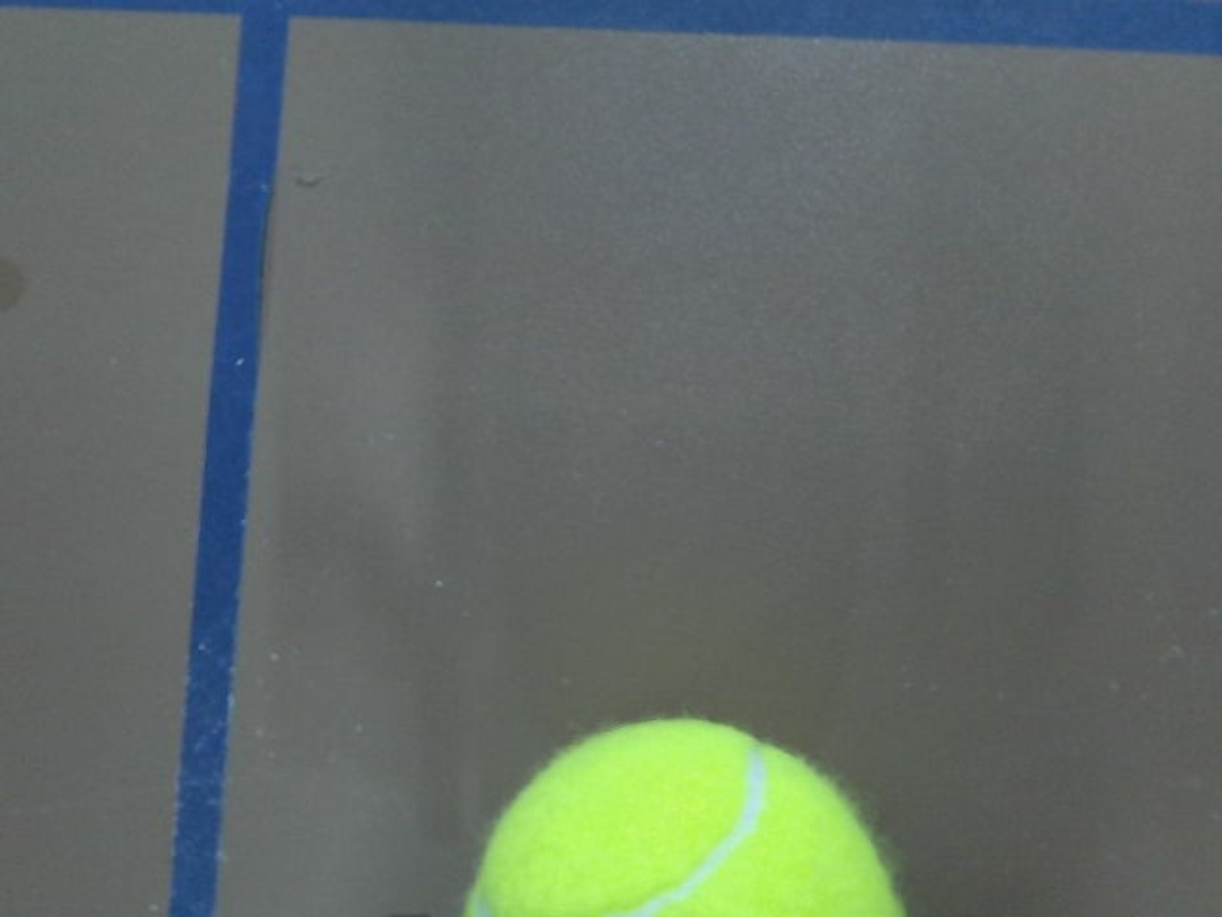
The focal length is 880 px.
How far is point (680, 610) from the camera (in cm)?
17.6
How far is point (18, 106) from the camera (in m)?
0.185
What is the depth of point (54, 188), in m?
0.185
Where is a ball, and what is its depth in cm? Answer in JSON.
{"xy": [659, 816], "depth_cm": 12.5}
